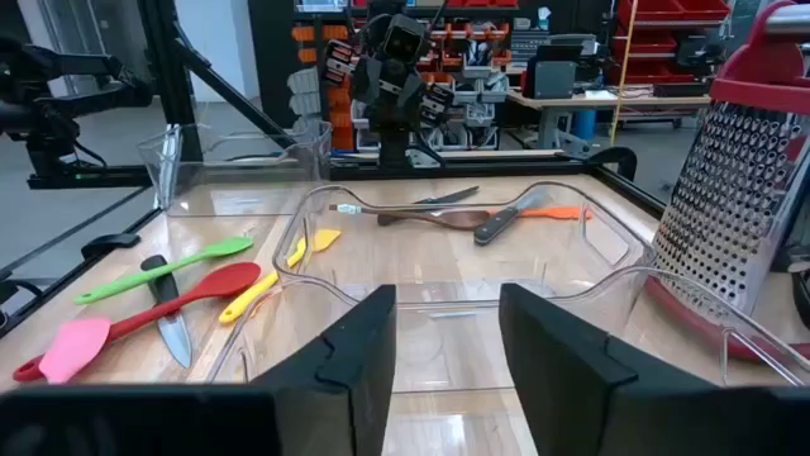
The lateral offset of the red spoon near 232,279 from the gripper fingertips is 19.3 cm left.
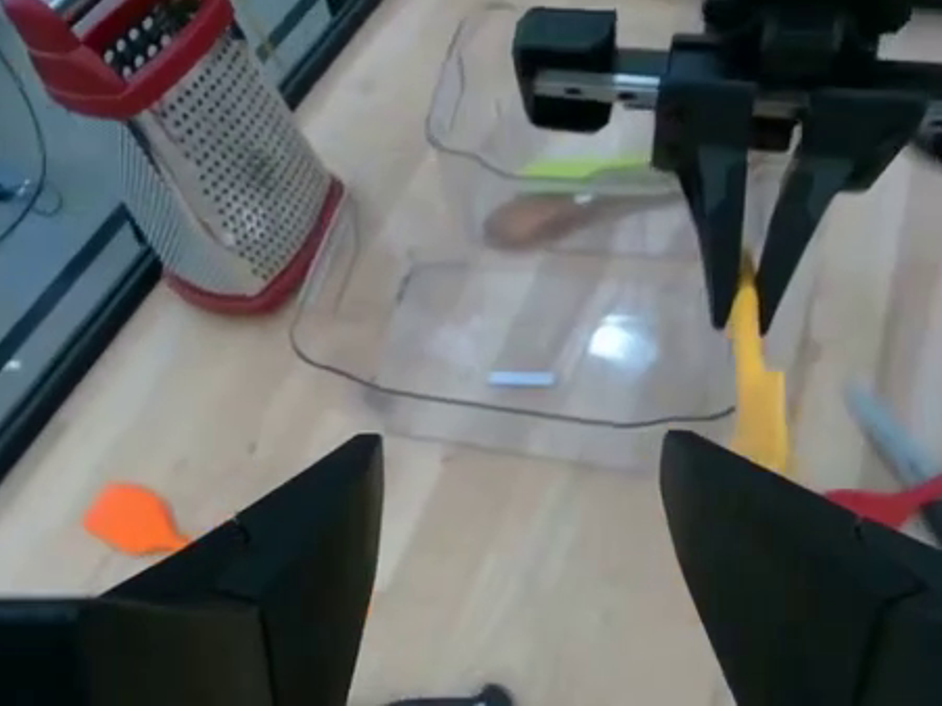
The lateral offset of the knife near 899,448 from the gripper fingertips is 25.2 cm right.
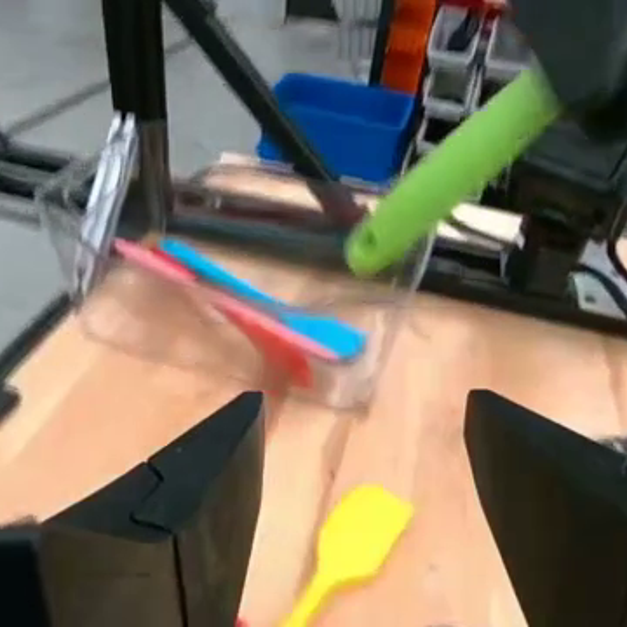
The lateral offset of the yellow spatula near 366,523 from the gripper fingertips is 2.2 cm right.
